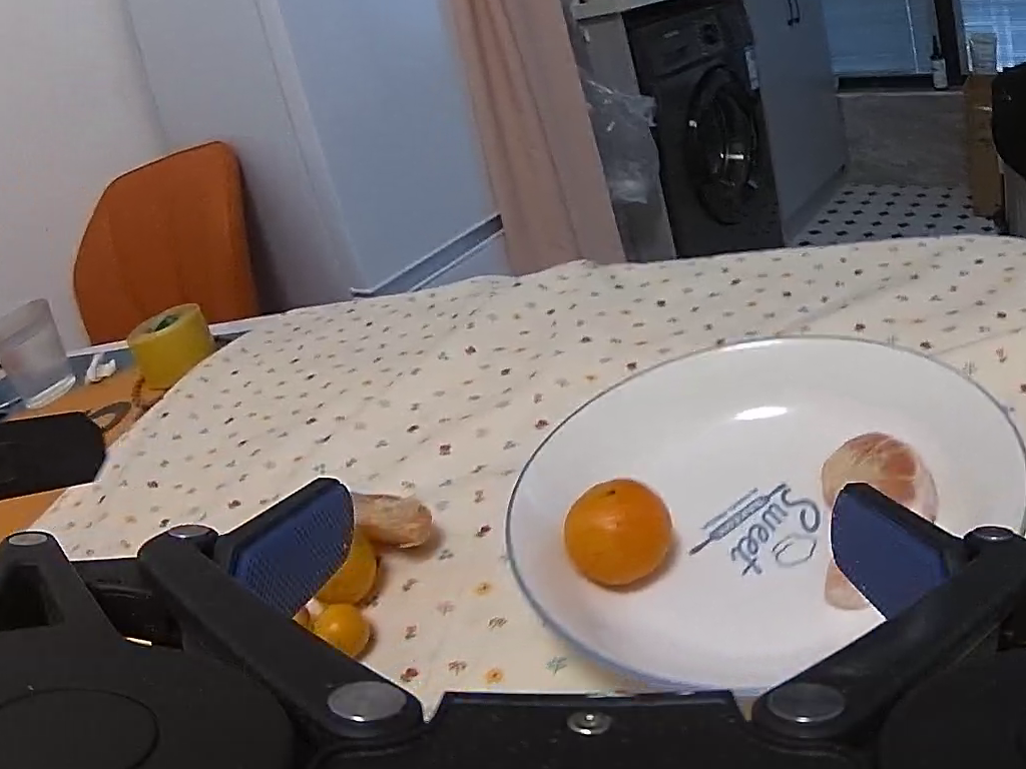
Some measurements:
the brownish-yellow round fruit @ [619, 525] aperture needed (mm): 42
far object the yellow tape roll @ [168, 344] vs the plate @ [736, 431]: yellow tape roll
